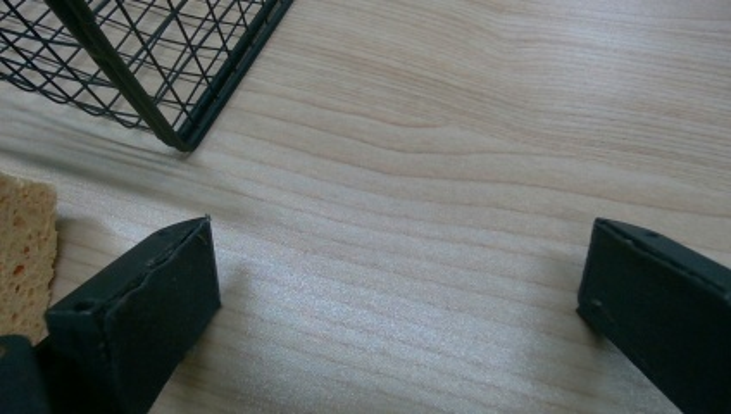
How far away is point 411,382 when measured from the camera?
86mm

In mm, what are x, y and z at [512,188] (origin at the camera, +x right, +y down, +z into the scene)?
(43, -5, 109)

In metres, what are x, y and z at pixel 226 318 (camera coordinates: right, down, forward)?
(-0.035, 0.028, 0.093)

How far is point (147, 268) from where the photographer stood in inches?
2.47

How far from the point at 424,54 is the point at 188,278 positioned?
10.8 cm

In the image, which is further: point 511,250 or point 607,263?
point 511,250

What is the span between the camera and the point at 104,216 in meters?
0.107

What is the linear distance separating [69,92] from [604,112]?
180 mm

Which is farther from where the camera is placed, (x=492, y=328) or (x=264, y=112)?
(x=264, y=112)

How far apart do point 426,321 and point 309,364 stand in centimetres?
3.0

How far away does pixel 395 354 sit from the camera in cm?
8.9

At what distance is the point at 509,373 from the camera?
87 millimetres

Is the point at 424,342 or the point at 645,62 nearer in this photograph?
the point at 424,342

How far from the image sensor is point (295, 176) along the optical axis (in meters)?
0.112

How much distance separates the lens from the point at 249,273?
0.323 feet

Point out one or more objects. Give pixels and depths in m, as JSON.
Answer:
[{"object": "sponge", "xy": [21, 250], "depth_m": 0.089}]

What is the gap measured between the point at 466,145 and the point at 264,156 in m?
0.062

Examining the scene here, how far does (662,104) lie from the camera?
0.404 ft
